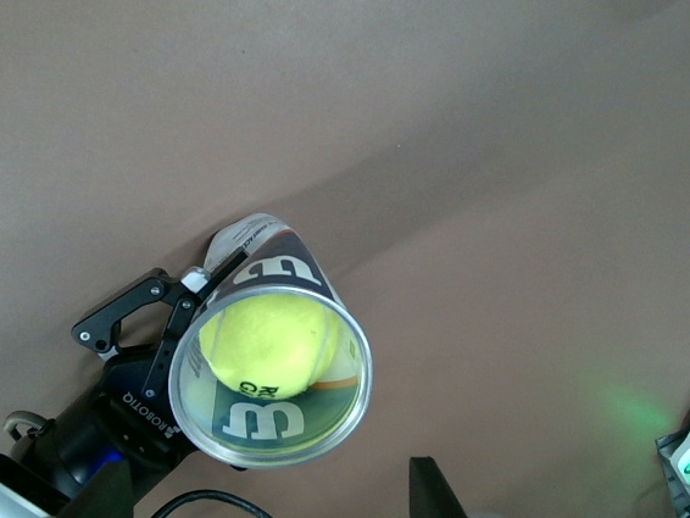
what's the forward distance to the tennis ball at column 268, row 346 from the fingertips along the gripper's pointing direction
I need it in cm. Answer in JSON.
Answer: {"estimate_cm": 6.3}
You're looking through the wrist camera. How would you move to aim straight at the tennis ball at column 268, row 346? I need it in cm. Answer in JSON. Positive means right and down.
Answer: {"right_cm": -0.5, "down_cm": -2.8}
